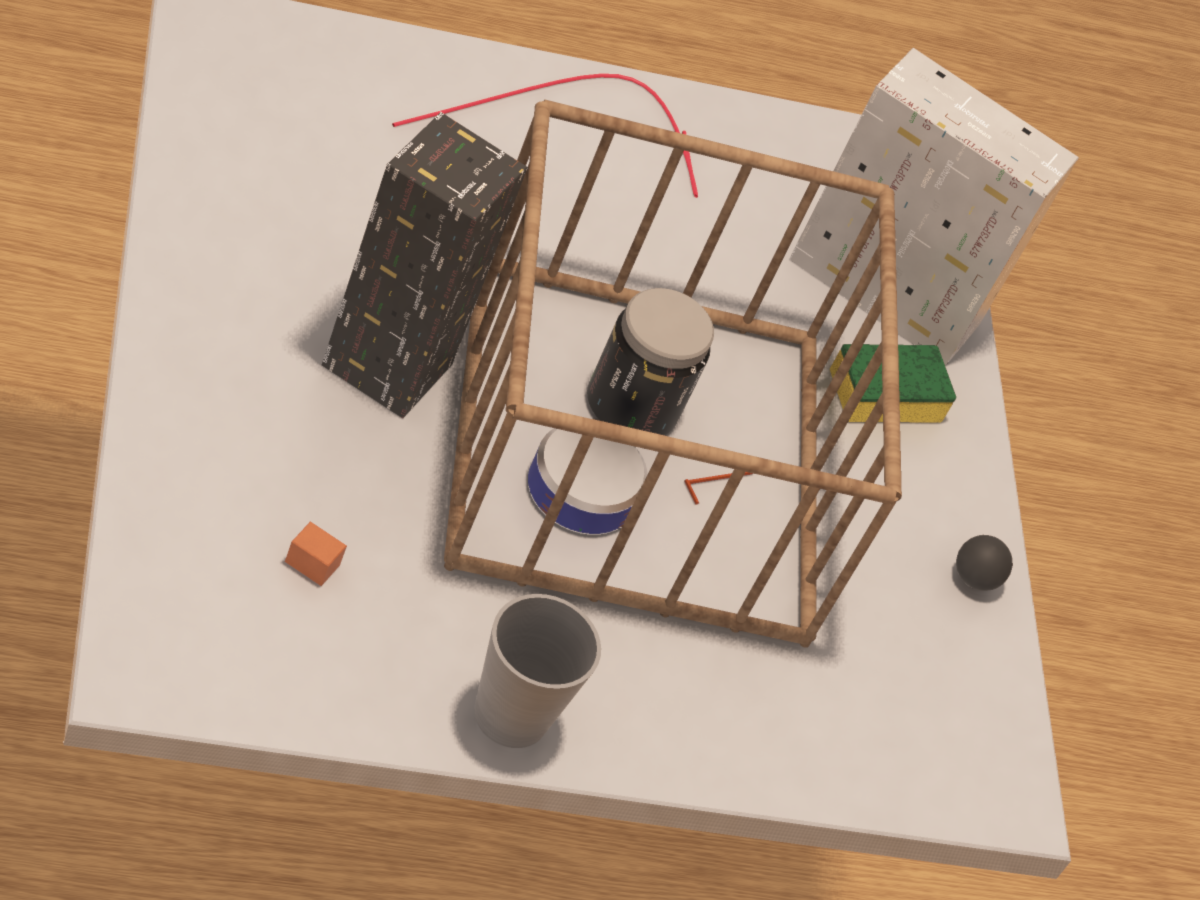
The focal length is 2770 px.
camera range to the can at pixel (593, 485)	2.02 m.
the ball at pixel (984, 562) distance from the can at pixel (593, 485)	0.31 m.
distance from camera to the hex key at pixel (705, 479)	2.10 m.
depth to the ball at pixel (984, 562)	2.08 m.
the box at pixel (942, 197) camera distance	2.16 m.
the spot at (115, 892) camera depth	2.73 m.
the spot at (723, 444) distance from lens	2.13 m.
camera range to the spot at (866, 163)	2.18 m.
